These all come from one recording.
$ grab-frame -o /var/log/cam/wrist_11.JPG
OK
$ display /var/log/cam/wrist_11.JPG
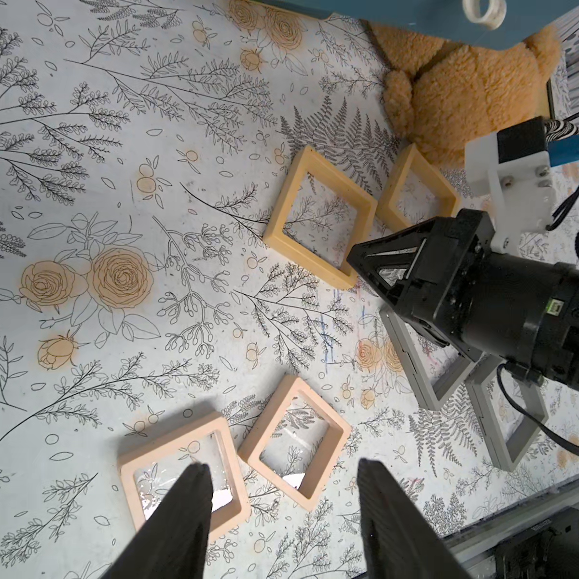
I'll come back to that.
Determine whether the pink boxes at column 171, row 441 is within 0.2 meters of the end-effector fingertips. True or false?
True.
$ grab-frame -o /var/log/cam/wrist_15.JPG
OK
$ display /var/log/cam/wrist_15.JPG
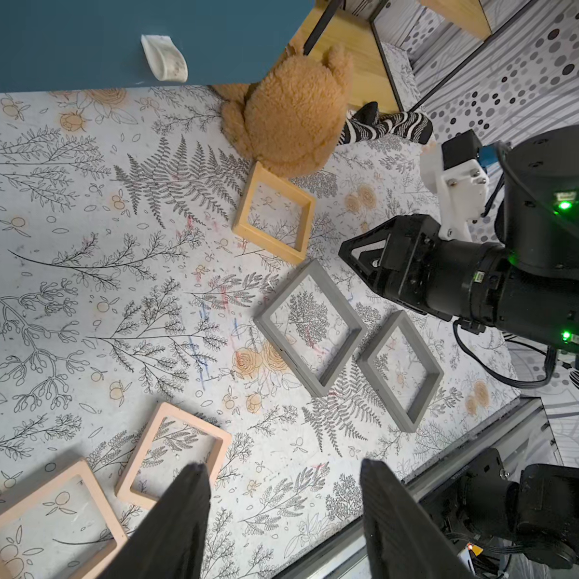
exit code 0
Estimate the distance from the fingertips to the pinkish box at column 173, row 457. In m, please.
0.223 meters.
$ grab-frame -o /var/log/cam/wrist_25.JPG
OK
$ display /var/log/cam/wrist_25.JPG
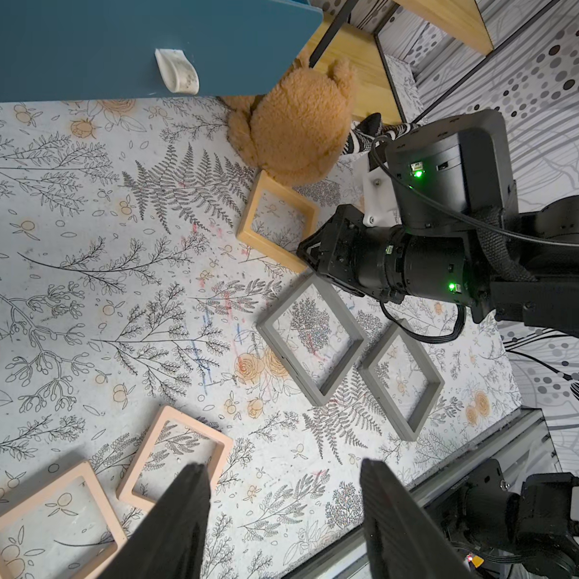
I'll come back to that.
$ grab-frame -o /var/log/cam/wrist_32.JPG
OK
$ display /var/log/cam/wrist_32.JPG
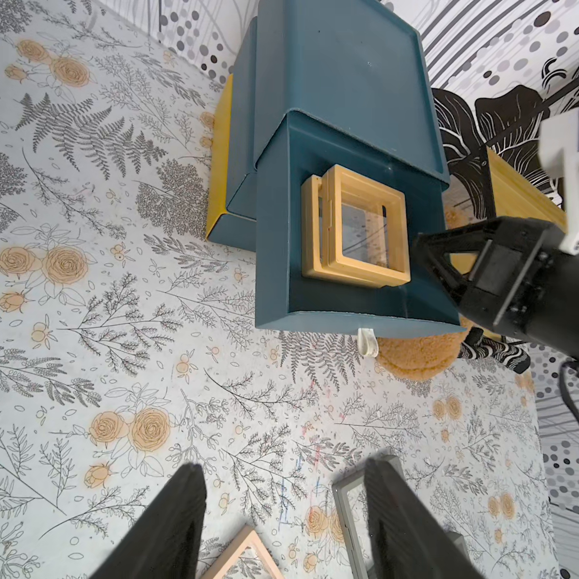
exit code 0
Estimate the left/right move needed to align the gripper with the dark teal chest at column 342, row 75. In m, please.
Right: 0.058 meters.
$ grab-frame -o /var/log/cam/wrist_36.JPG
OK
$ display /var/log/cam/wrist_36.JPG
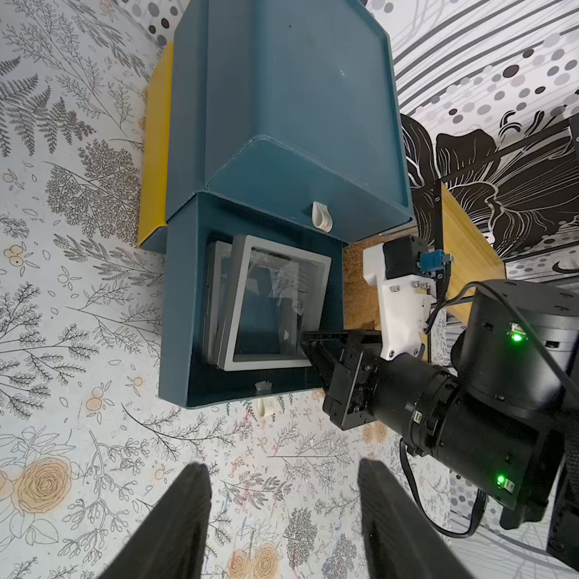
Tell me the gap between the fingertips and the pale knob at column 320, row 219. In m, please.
0.213 meters.
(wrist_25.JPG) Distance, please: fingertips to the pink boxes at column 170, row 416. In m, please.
0.205 meters.
